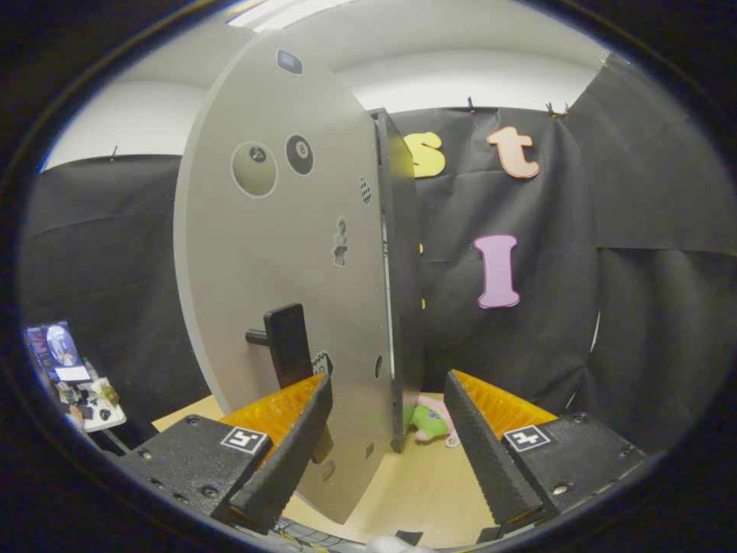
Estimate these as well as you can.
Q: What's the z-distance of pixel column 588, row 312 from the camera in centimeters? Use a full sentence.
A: Pixel column 588, row 312 appears at a camera distance of 68.6 cm.
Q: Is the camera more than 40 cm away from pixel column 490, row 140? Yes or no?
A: Yes.
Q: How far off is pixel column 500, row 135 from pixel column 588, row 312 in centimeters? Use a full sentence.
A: From pixel column 588, row 312 to pixel column 500, row 135 it is 92.1 cm.
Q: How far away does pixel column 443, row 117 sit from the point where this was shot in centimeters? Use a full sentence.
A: From the viewpoint of this photo, pixel column 443, row 117 is 86.0 cm away.
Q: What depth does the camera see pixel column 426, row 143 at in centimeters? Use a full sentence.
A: Measured from the camera, pixel column 426, row 143 is 91.7 cm away.
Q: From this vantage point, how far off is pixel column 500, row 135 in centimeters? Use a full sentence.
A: Pixel column 500, row 135 is at a depth of 76.4 cm.
